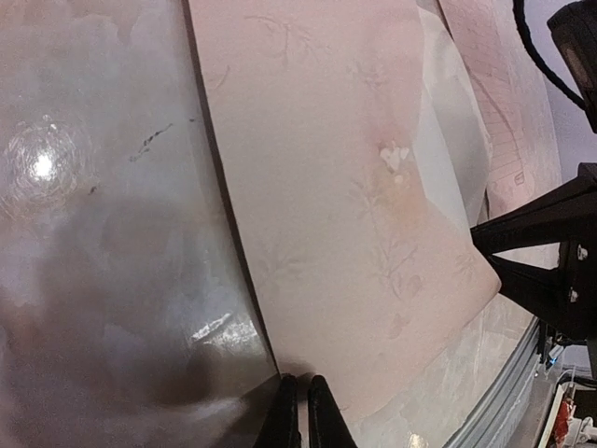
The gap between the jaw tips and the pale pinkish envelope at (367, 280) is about 4.6 cm.
